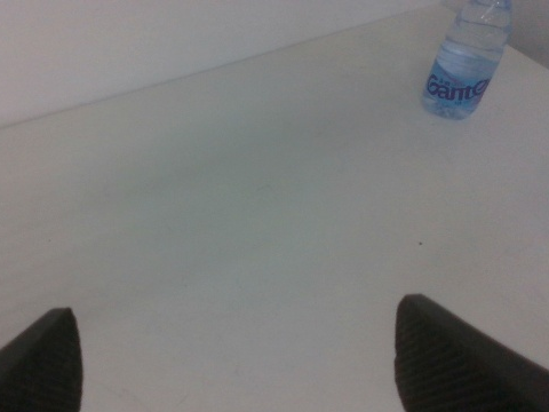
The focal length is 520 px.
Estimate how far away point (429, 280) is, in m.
0.48
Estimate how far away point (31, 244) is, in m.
0.49
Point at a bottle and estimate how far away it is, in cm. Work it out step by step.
Position in the image: (462, 69)
Edges: (441, 43), (496, 68)
Apparent span = √((496 − 441)² + (68 − 43)²) = 60 px
True span ≈ 6.6 cm
Depth = focal length × true span ÷ apparent span = 520 × 6.6 ÷ 60 = 57.2 cm
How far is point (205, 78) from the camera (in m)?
0.70
